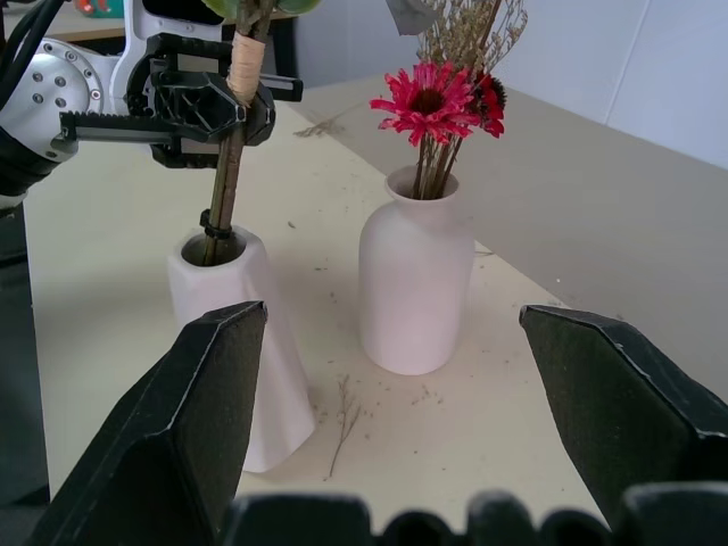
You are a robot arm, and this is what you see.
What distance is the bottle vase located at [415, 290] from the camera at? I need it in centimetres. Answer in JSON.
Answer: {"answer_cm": 28.2}
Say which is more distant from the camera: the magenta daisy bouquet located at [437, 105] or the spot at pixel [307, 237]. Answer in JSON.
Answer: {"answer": "spot at pixel [307, 237]"}
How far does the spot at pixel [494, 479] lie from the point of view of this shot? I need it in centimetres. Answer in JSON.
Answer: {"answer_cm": 27.6}
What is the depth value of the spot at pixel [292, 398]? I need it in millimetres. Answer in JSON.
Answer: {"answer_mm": 258}
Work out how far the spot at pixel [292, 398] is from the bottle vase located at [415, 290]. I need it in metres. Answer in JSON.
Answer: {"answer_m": 0.099}
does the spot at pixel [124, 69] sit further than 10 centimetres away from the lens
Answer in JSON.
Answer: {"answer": true}
